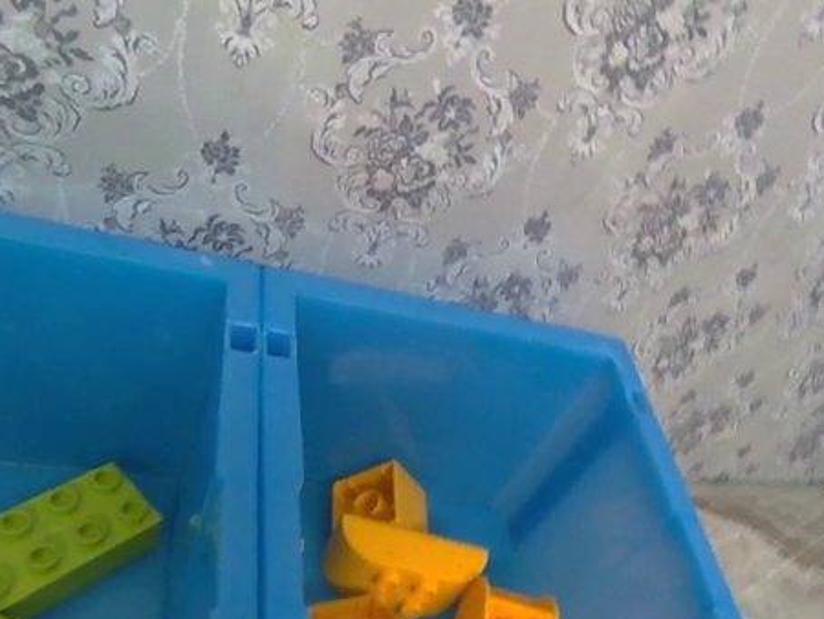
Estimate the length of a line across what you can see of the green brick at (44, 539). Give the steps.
Real size ≈ 3.6 cm
Edges: (27, 502), (71, 595)
Size in the image = √((71 − 27)² + (595 − 502)²) = 103 px
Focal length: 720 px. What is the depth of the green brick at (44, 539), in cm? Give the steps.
Distance from the camera = focal length × real size / size in the image = 720 × 3.6 / 103 = 25.2 cm
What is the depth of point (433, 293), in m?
0.291
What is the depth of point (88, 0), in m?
0.181
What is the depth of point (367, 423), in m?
0.279
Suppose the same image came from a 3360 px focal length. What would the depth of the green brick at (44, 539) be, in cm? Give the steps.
Distance from the camera = focal length × real size / size in the image = 3360 × 3.6 / 103 = 117.4 cm
